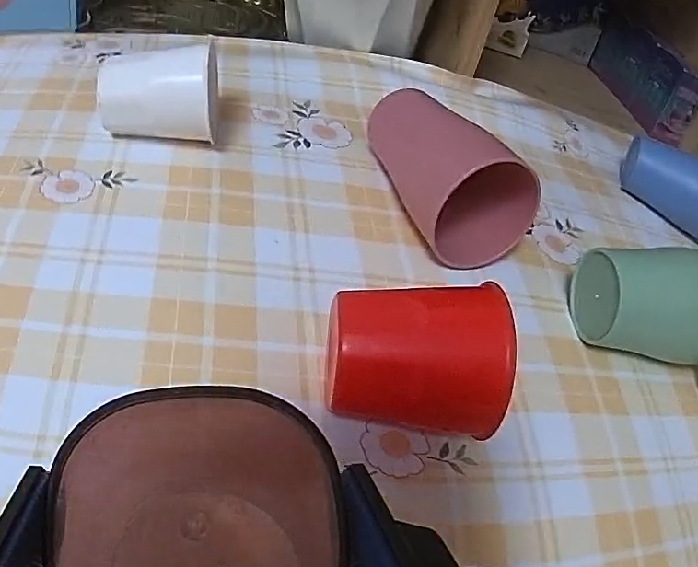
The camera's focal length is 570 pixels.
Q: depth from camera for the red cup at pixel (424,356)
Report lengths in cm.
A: 20.3 cm
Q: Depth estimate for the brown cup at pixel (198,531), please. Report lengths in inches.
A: 3.7 in
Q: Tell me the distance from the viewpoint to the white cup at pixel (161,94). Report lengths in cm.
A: 29.2 cm
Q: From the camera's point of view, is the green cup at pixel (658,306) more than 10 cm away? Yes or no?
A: yes
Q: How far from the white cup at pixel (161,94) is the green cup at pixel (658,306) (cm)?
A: 29.8 cm
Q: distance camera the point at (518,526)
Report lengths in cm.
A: 22.3 cm
